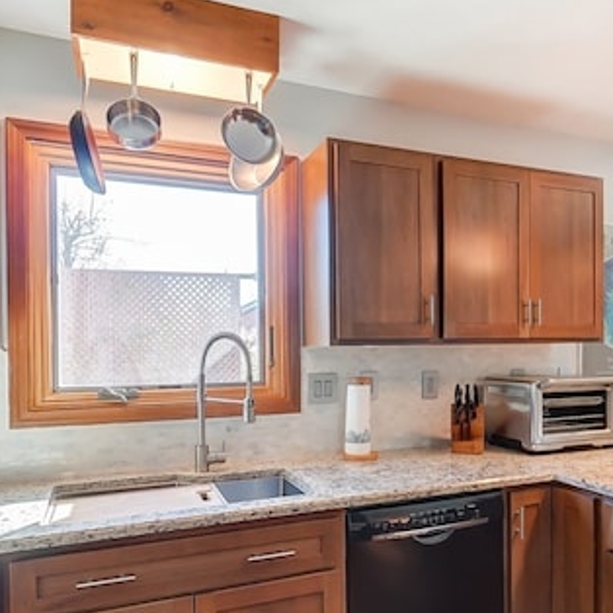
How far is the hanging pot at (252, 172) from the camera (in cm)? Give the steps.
Endpoints: (228, 176), (283, 163)
Actual size ~ 19.7 cm
Size in the image = sqrt((283 - 228)**2 + (176 - 163)**2) = 57 px
Focal length ~ 560 px
Distance = focal length * actual size / size in the image = 560 * 19.7 / 57 = 193.5 cm
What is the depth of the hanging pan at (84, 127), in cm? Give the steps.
Endpoints: (81, 75), (100, 195)
Actual size ~ 34.3 cm
Size in the image = sqrt((100 - 81)**2 + (195 - 75)**2) = 121 px
Distance = focal length * actual size / size in the image = 560 * 34.3 / 121 = 158.7 cm
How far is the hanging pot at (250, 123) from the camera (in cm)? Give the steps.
Endpoints: (245, 74), (278, 152)
Actual size ~ 27.6 cm
Size in the image = sqrt((278 - 245)**2 + (152 - 74)**2) = 85 px
Distance = focal length * actual size / size in the image = 560 * 27.6 / 85 = 181.8 cm
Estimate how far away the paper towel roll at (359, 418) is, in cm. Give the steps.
Endpoints: (358, 376), (358, 459)
Actual size ~ 33.7 cm
Size in the image = 459 - 376 = 83 px
Distance = focal length * actual size / size in the image = 560 * 33.7 / 83 = 227.4 cm
